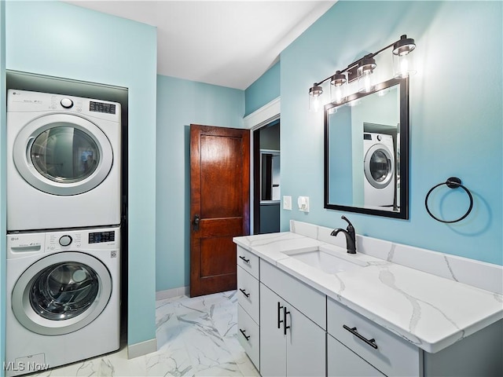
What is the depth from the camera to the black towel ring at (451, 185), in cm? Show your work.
Edges: (424, 200), (473, 200)
Real size across the line of sight ≈ 21.3 cm
Size in pixels = 473 - 424 = 49 px
Focal length ≈ 240 px
Distance = focal length * real size / size in pixels = 240 * 21.3 / 49 = 104.3 cm
